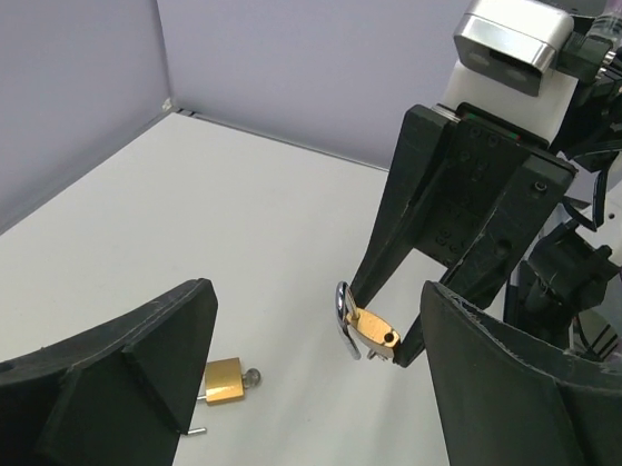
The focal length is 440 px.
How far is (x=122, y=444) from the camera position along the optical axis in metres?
0.087

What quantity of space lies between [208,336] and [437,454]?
1.307ft

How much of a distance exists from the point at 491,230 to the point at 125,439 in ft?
0.592

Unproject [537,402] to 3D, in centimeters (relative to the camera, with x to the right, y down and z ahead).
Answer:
(3.5, 2.6, 6.4)

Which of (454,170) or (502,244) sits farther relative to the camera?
(454,170)

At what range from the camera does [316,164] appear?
0.816 meters

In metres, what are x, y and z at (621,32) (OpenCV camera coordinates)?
(0.125, -0.080, 0.169)

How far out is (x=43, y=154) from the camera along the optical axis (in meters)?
0.707

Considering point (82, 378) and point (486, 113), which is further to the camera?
point (486, 113)

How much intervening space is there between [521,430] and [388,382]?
18.09 inches

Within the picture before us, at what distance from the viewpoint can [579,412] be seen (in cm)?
5.4

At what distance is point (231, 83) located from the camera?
2.928ft

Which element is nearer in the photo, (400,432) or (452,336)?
(452,336)

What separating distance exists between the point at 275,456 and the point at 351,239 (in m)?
0.335

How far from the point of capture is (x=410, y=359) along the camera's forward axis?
0.227 m

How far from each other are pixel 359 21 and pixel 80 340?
741 mm

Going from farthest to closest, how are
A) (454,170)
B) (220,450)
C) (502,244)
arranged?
(220,450)
(454,170)
(502,244)

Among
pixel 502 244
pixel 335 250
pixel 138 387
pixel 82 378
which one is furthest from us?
pixel 335 250

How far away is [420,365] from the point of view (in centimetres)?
52.2

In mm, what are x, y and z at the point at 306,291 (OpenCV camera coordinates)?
(-6, 80, 593)

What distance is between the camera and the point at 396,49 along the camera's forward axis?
28.48 inches

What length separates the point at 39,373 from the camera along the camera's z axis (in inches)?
2.70

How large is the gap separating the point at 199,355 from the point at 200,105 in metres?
0.903
